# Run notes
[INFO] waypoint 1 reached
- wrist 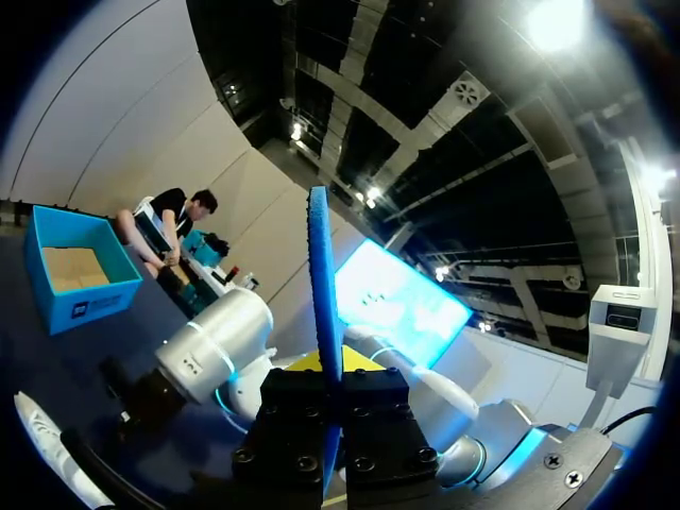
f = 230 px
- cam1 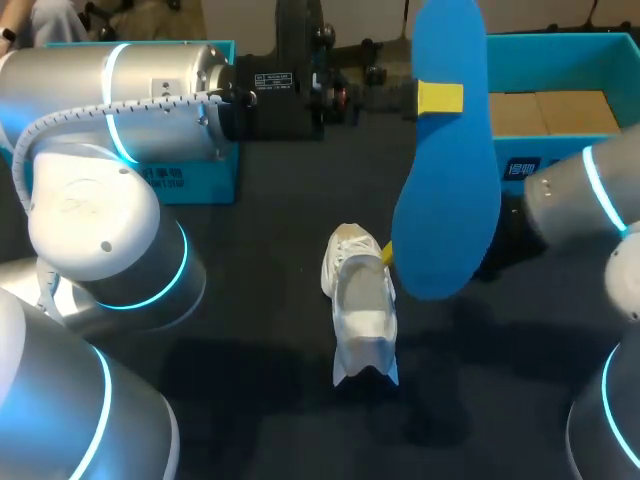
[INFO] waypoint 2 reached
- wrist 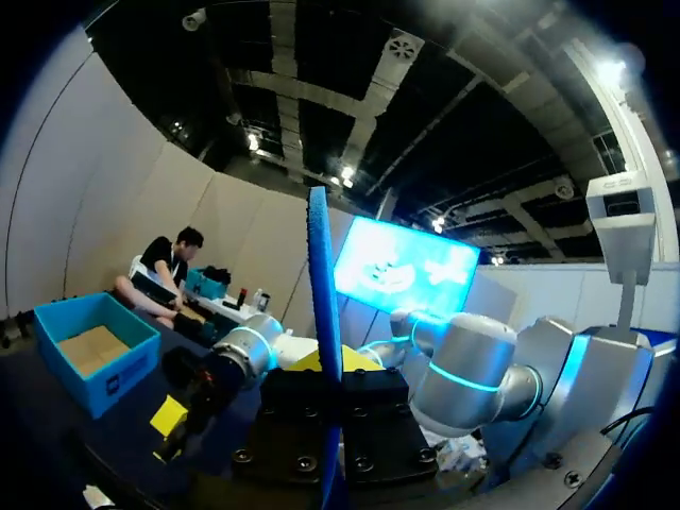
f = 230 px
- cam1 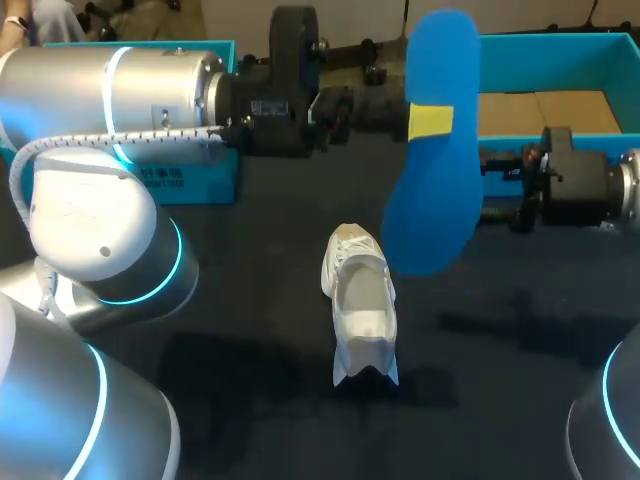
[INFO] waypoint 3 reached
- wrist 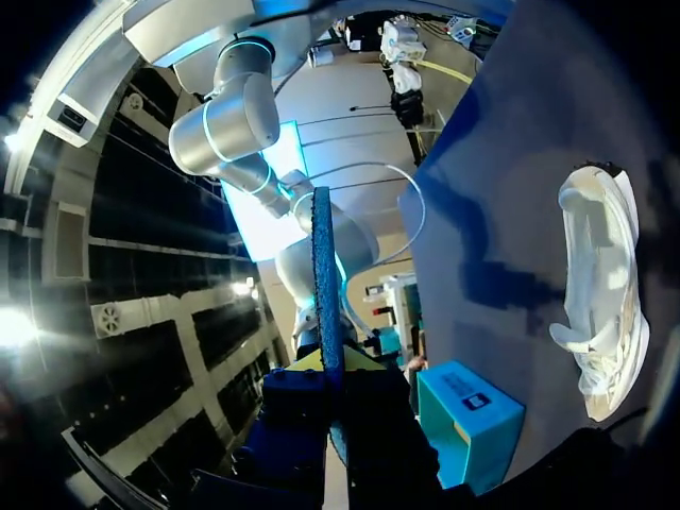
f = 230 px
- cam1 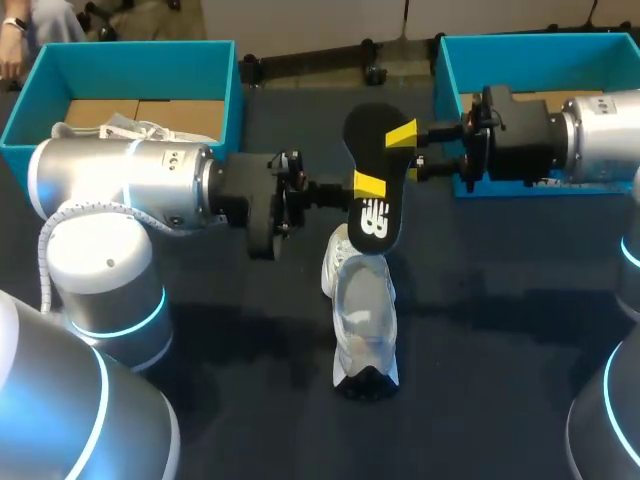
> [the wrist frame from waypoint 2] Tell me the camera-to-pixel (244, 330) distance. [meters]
Somewhere near 0.38 m.
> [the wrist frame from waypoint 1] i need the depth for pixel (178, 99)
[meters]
About 1.28 m.
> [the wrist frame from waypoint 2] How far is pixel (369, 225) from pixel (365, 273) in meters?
It comes to 0.38 m.
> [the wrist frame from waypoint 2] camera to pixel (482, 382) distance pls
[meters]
Pixel (482, 382) sits about 0.21 m away.
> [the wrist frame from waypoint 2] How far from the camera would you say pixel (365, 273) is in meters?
1.70 m from the camera.
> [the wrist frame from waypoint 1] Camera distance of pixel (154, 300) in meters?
It's roughly 0.67 m from the lens.
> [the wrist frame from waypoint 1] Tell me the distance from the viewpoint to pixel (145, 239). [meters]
1.13 m, roughly.
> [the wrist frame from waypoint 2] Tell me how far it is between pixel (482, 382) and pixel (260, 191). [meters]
Looks like 2.52 m.
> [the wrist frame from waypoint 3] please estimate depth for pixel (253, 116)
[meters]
Depth: 0.26 m.
